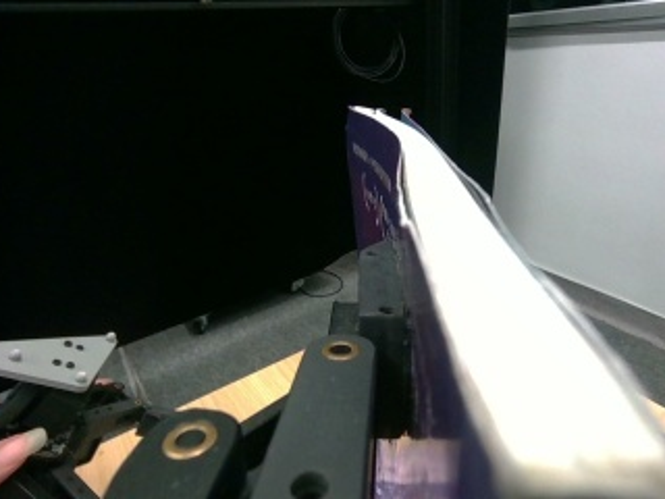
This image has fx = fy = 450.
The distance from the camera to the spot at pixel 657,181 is 1.23 m.
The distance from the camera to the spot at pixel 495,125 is 1.38 m.
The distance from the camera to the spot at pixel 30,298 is 1.21 m.
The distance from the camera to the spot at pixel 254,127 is 1.35 m.
